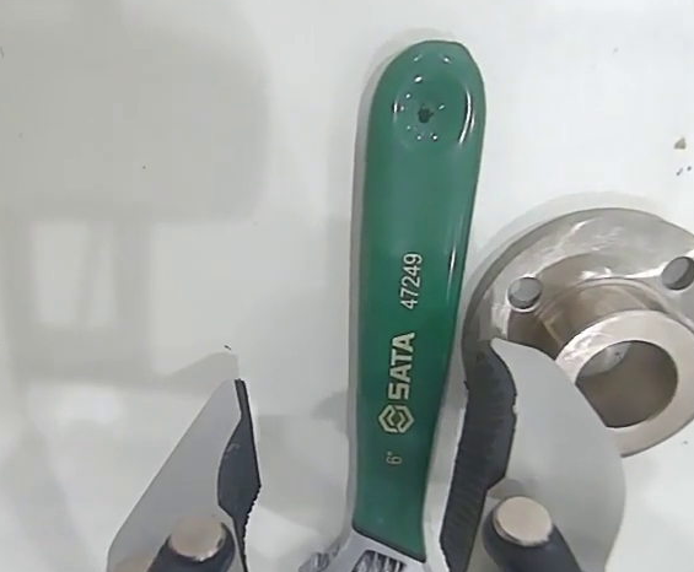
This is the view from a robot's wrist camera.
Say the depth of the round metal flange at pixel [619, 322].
0.102 m
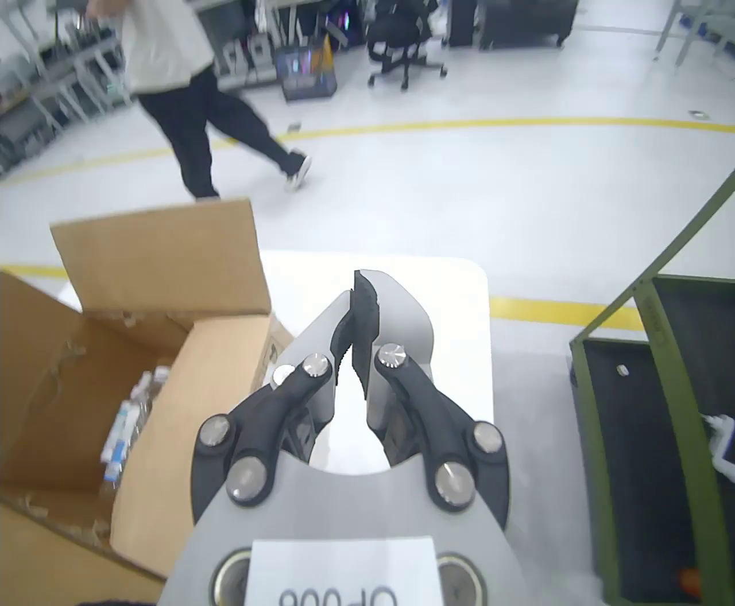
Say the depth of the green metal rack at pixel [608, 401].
0.728 m
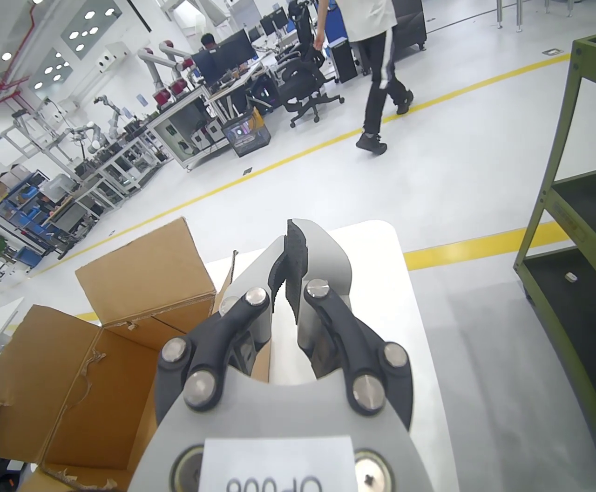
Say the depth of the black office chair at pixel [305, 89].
2.464 m
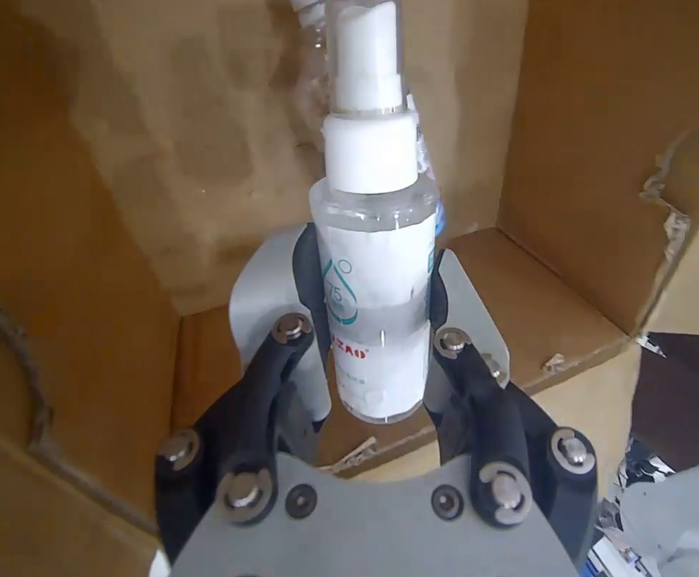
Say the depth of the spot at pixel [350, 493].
0.061 m
